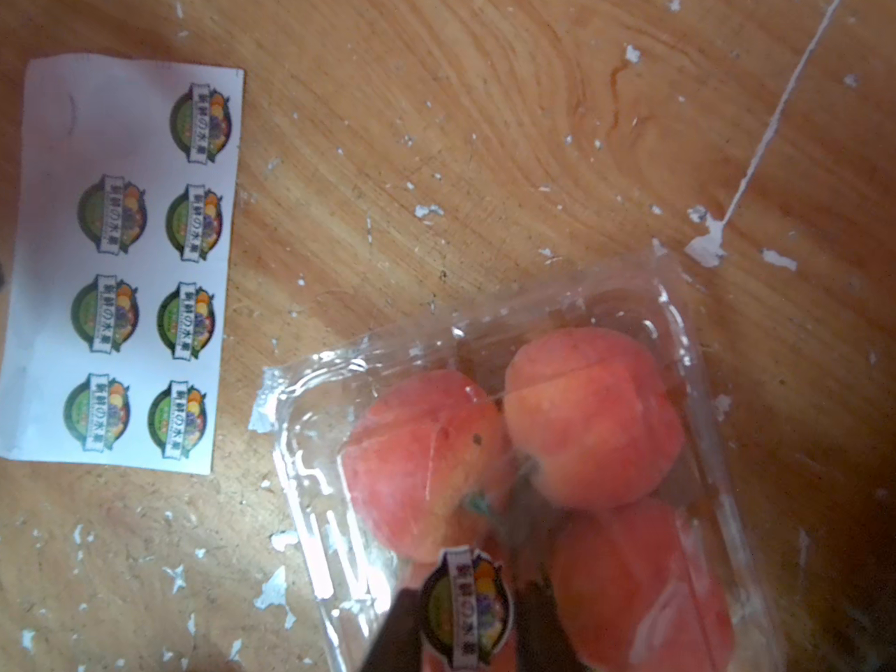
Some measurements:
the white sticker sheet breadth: 7.2 centimetres
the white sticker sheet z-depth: 15.1 centimetres
